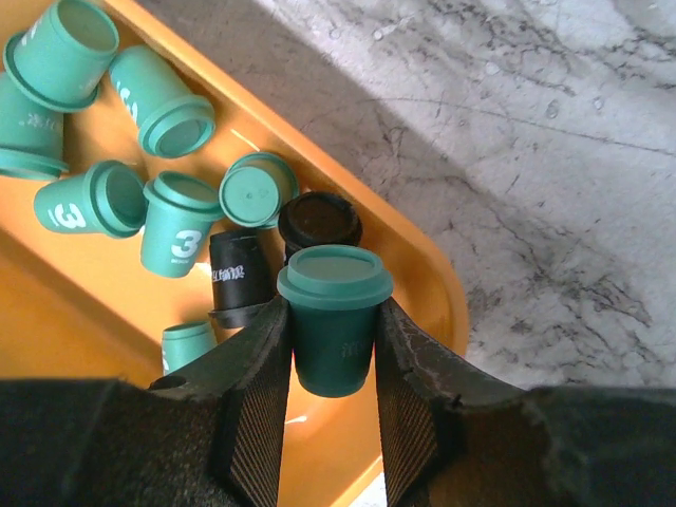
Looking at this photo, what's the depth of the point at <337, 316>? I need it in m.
approx. 0.12m
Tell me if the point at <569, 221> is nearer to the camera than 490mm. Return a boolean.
true
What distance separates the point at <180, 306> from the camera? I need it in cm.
approx. 22cm
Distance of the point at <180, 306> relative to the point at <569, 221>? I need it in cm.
approx. 21cm
